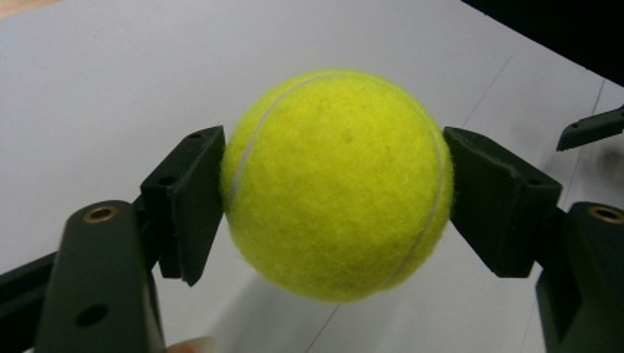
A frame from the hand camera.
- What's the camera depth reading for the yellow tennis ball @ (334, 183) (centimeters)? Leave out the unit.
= 7.1
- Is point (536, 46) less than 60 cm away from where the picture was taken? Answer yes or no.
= Yes.
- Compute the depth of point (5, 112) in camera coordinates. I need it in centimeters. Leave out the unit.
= 18.9
